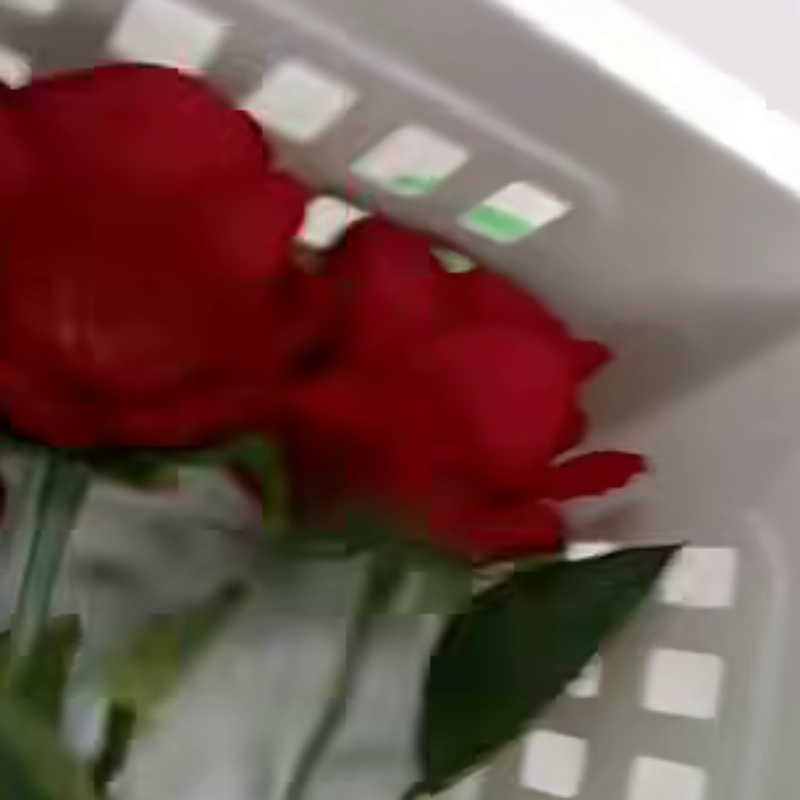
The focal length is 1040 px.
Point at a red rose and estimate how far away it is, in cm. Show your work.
Pixel: (103, 255)
Opposite edges: (116, 66), (116, 449)
Span in the image = 449 - 66 = 383 px
Actual span ≈ 6.1 cm
Depth = focal length · actual span / span in the image = 1040 · 6.1 / 383 = 16.6 cm
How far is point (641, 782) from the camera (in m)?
0.238
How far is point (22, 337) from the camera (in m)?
0.155
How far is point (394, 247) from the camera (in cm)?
20.3
